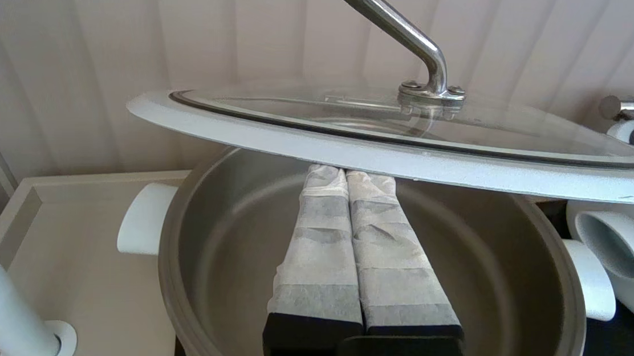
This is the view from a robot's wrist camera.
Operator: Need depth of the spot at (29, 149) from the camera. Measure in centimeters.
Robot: 43.8
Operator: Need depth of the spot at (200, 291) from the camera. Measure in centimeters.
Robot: 31.5
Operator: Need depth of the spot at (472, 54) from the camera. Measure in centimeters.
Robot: 46.4
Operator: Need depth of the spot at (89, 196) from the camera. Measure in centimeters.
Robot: 44.0
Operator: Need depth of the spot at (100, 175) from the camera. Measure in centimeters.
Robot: 44.5
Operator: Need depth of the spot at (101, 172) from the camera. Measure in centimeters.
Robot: 46.9
